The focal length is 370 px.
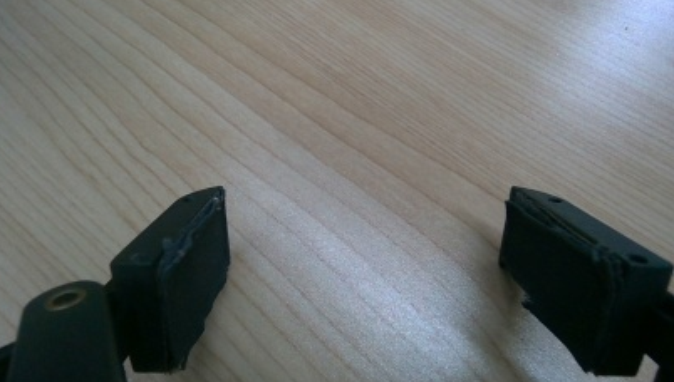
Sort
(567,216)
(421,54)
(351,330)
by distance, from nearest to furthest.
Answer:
(567,216) → (351,330) → (421,54)

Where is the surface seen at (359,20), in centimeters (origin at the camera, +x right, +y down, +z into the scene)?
(0.9, -7.1, 15.2)

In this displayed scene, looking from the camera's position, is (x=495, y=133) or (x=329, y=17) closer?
(x=495, y=133)

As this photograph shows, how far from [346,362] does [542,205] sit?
5.9 cm

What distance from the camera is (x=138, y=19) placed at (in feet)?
0.501

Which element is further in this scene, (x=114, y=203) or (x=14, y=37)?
(x=14, y=37)

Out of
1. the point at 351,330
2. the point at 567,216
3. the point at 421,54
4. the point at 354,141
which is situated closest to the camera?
the point at 567,216

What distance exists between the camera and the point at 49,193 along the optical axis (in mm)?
114

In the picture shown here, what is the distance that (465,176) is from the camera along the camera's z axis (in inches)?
4.59

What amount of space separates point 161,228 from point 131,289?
0.013m

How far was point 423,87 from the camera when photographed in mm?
134

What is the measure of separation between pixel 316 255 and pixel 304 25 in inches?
3.90

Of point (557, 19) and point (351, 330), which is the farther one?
point (557, 19)

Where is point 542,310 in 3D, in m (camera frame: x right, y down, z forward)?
(0.042, 0.025, 0.075)

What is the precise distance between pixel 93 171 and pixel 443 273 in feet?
0.376

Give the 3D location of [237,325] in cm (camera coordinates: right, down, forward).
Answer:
(-2.6, 3.5, 9.5)

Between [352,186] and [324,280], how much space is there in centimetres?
3.1

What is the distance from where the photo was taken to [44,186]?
4.52 inches

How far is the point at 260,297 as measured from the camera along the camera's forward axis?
0.098 meters

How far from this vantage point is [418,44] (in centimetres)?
14.6

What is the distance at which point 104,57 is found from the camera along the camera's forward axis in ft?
0.467

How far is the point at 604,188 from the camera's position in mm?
115

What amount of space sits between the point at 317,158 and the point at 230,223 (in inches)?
1.36
